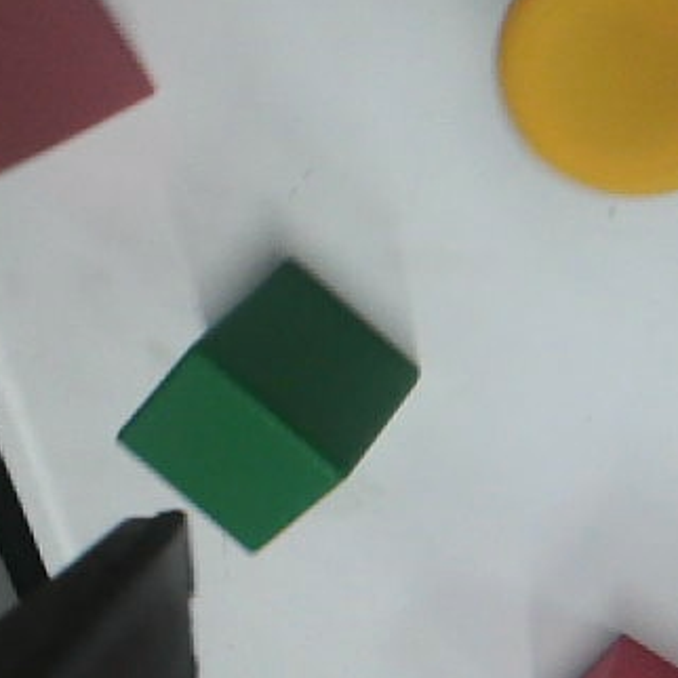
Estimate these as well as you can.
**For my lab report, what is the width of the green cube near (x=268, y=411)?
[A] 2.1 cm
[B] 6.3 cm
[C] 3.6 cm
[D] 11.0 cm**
B

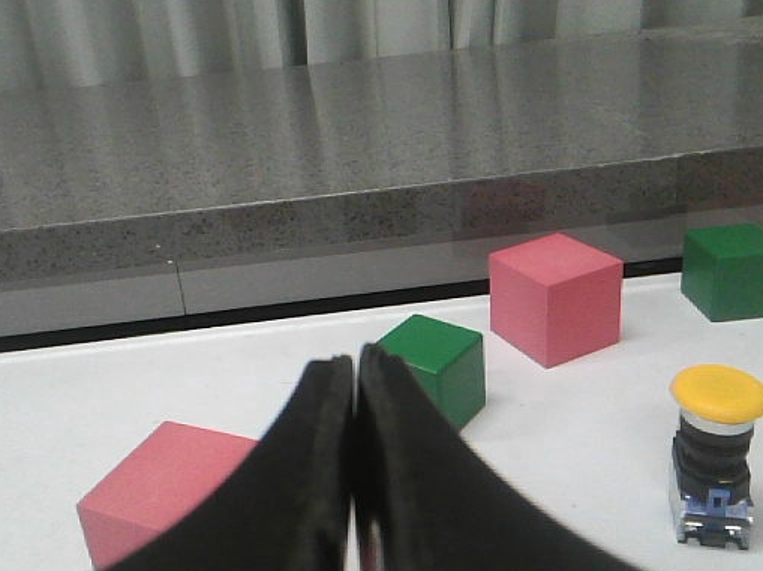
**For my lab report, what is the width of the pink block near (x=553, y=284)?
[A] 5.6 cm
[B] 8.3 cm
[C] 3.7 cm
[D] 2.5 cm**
B

